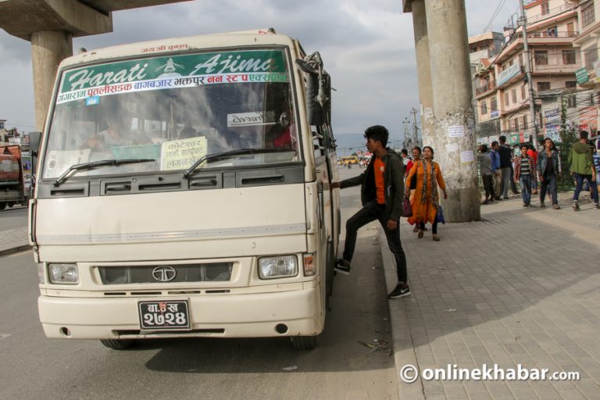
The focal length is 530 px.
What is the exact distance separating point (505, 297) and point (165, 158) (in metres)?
3.69

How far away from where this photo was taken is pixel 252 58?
13.8ft

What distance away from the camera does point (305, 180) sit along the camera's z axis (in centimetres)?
378

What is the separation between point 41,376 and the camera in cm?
429

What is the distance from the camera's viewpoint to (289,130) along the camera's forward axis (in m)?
4.02

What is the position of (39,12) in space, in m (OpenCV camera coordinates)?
(-6.72, -4.83, 13.62)

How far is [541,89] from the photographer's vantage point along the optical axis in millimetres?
53281

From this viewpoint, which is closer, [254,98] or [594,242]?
[254,98]

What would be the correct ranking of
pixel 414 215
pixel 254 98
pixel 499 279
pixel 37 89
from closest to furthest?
pixel 254 98 → pixel 499 279 → pixel 414 215 → pixel 37 89

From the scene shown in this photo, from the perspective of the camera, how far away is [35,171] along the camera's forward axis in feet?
14.6

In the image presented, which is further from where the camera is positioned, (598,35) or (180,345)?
(598,35)

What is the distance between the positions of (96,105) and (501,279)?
475 cm

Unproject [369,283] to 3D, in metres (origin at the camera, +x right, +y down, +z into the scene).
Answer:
(0.94, 1.13, 7.19)

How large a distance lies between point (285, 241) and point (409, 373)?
1.28 meters

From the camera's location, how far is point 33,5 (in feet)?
43.7

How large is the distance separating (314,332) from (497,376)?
50.1 inches

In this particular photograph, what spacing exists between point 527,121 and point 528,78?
67.9ft

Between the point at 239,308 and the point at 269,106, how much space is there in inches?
61.1

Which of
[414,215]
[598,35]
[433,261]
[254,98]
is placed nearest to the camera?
[254,98]

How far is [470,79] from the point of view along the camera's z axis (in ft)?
35.2

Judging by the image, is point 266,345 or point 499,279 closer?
point 266,345

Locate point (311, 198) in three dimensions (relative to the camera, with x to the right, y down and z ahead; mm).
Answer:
(80, -8, 3742)

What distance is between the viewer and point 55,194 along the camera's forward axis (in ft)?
13.2
